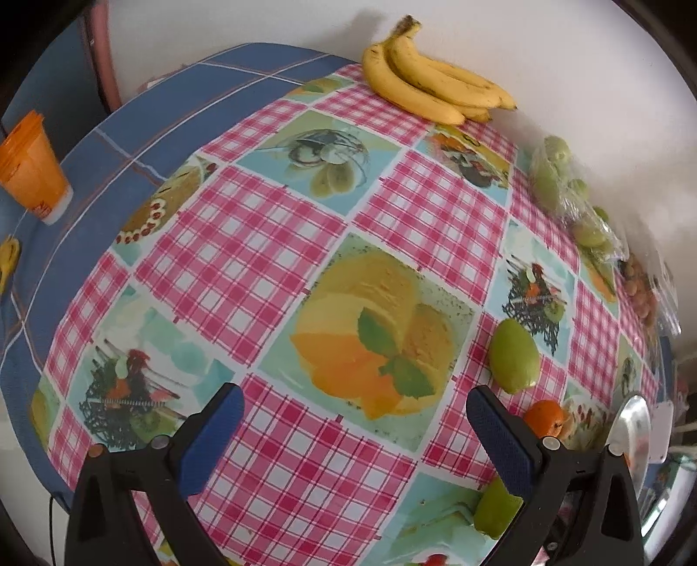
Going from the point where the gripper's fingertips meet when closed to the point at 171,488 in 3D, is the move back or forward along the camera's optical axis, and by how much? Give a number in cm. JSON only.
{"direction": "back", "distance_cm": 8.7}

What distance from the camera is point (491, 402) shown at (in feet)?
0.290

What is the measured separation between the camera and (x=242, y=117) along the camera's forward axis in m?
0.223

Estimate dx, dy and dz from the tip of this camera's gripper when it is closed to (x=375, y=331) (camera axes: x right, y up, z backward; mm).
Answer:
(15, 18, -45)

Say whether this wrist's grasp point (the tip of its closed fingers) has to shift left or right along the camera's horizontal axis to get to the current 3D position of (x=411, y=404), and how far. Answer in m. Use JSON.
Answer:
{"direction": "right", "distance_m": 0.039}

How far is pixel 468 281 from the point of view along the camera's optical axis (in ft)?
0.665

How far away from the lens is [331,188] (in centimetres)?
20.6

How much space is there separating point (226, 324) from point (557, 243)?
0.349m

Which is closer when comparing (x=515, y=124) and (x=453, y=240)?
(x=453, y=240)

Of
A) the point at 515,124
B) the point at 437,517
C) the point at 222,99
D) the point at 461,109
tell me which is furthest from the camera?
the point at 515,124

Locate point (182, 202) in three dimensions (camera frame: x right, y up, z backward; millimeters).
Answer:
(-142, 87, -178)

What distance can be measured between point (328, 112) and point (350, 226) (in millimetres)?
164

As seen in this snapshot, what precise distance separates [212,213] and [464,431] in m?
0.250

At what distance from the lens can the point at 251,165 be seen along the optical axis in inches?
7.90

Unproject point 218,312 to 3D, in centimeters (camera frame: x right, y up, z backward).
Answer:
(-8.8, -0.4, -15.9)

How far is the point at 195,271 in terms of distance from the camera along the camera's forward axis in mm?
164

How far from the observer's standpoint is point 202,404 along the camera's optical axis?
13.9 centimetres

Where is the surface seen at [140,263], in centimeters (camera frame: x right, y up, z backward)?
(-16.4, 3.3, -15.7)

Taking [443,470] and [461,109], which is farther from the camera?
[461,109]

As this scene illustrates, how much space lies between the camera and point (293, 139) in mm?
219

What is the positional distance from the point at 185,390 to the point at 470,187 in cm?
30.5

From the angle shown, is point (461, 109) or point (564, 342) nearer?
point (564, 342)

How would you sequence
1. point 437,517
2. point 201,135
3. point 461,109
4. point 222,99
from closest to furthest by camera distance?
point 437,517
point 201,135
point 222,99
point 461,109

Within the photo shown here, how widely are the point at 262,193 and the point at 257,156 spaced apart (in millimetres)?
51

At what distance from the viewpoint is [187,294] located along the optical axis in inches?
6.22

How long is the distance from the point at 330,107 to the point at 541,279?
29.9cm

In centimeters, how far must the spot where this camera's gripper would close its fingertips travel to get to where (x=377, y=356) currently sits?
4.3
